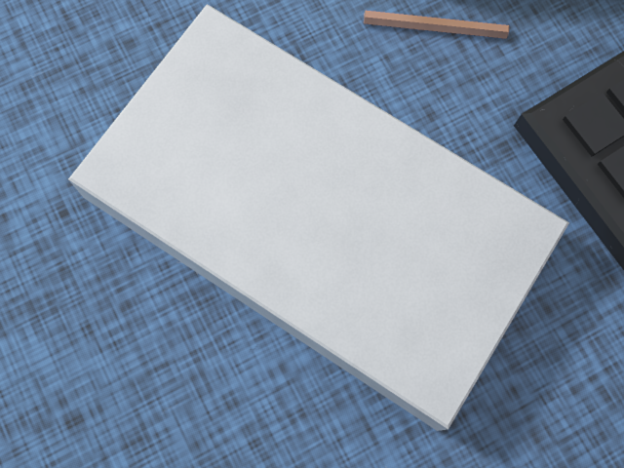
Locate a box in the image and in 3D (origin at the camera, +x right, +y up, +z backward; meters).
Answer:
(323, 214), at (0.004, 0.006, -0.244)

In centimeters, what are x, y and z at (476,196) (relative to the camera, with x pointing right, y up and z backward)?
(5.2, 1.2, -24.7)

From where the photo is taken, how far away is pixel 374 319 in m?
0.235

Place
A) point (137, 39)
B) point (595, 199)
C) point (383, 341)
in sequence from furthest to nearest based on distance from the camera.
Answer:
point (137, 39)
point (595, 199)
point (383, 341)

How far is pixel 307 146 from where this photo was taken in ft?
0.820

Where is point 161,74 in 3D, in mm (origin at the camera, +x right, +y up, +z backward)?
(-50, 53, -256)

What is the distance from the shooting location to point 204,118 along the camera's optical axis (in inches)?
9.92

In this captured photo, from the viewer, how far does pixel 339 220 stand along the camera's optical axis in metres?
0.244

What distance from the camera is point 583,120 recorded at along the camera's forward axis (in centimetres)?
25.8

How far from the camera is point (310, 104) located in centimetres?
25.4

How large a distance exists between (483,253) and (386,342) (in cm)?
4.2

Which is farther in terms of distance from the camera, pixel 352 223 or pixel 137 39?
pixel 137 39

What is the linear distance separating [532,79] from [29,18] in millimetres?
185

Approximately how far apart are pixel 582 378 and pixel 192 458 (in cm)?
12.8

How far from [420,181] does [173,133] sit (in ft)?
0.267

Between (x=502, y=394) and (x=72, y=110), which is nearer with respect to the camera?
(x=502, y=394)

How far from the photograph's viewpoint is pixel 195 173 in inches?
9.71

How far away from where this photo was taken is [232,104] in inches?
9.98
